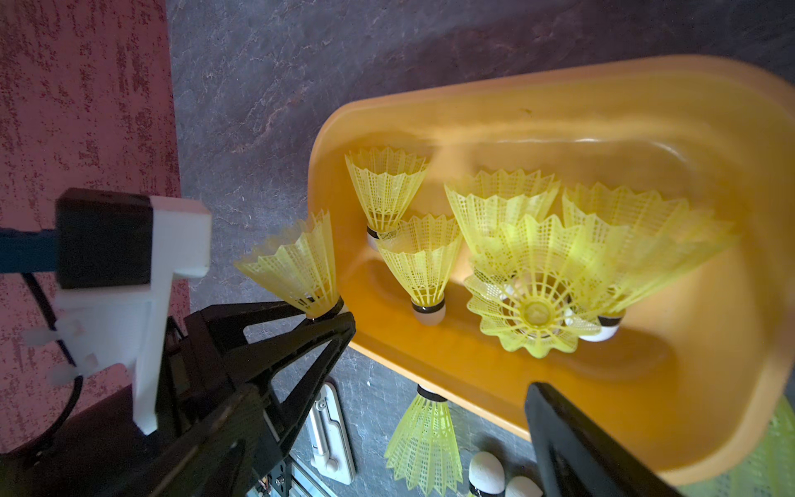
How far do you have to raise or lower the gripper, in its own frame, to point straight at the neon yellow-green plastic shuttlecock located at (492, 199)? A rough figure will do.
4 cm up.
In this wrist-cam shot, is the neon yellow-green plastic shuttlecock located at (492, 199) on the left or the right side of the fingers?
Right.
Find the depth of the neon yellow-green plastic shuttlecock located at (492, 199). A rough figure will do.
14 cm.
